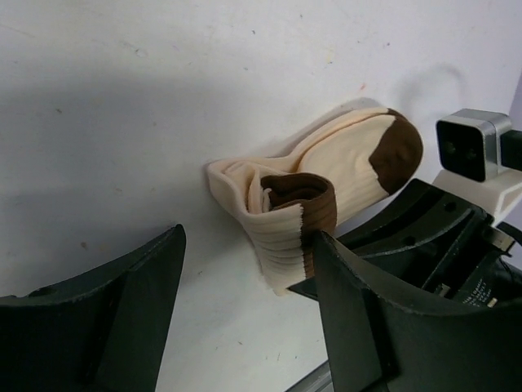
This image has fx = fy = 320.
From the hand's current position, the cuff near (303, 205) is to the right.
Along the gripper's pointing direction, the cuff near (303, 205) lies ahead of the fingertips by 0.005 metres.
